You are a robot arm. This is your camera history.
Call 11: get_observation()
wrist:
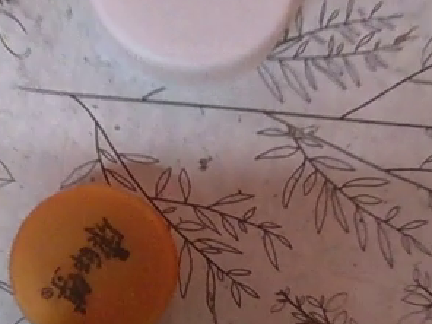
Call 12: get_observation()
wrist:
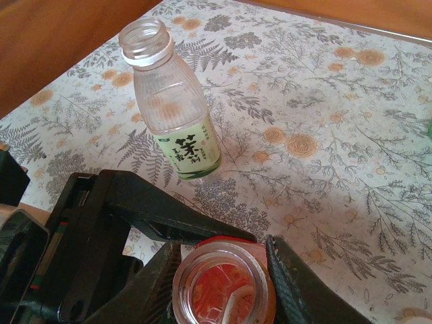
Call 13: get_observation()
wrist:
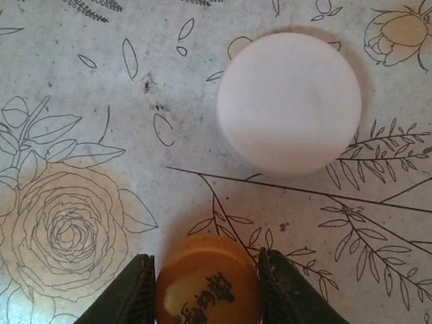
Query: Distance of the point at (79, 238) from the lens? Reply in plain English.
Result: The depth is 104 mm.
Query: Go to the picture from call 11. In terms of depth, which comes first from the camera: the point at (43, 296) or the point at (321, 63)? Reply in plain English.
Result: The point at (43, 296), I think.
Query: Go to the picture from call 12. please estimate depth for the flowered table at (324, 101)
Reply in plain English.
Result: Looks like 381 mm.
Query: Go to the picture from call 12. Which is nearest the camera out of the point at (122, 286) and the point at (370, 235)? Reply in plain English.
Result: the point at (122, 286)
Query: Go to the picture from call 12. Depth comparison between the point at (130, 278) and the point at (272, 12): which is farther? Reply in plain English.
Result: The point at (272, 12) is the farther one.
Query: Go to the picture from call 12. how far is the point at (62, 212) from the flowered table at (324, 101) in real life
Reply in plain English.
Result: I'd say 362 mm.
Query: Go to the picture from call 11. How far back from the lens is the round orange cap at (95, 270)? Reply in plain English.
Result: Roughly 96 mm from the viewpoint.
